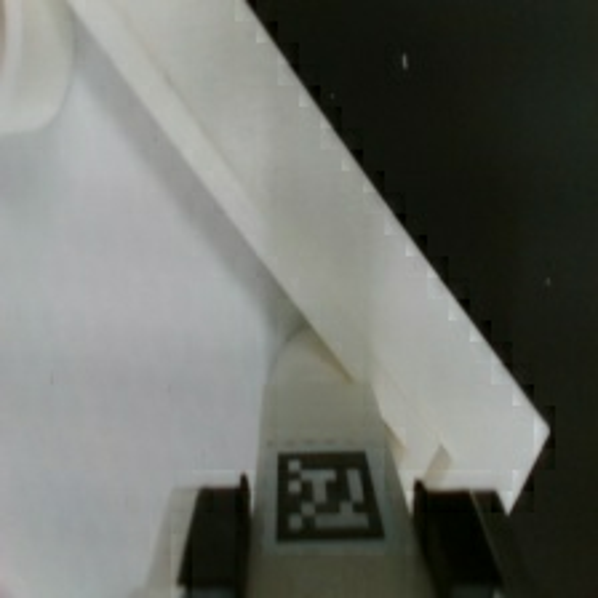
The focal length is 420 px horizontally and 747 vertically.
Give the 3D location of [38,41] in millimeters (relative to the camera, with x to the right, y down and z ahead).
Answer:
(-75, -40, 120)

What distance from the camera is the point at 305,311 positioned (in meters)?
0.12

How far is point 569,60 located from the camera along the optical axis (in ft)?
0.44

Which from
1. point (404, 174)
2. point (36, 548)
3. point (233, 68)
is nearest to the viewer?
point (233, 68)

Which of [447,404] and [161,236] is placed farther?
[161,236]

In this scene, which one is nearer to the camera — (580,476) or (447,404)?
(447,404)

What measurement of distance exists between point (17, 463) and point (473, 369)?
159 millimetres

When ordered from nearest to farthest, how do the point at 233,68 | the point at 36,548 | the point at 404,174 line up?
the point at 233,68, the point at 404,174, the point at 36,548

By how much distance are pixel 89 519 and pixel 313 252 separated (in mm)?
107

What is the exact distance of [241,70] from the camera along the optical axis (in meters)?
0.11

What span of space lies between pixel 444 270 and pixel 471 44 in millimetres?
42

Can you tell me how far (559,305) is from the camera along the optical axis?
145 millimetres

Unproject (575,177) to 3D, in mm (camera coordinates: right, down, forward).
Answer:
(90, -22, 139)

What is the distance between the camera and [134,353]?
149mm

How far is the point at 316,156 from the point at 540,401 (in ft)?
0.33

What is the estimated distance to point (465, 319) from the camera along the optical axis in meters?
0.12

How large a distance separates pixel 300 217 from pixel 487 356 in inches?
2.26

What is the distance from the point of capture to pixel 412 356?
120 millimetres

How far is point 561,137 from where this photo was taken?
0.451 feet

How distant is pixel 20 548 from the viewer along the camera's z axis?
160 mm

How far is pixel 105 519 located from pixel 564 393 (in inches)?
6.65

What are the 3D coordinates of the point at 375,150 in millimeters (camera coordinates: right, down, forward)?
(24, -27, 139)

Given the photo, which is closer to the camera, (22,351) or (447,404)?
(447,404)
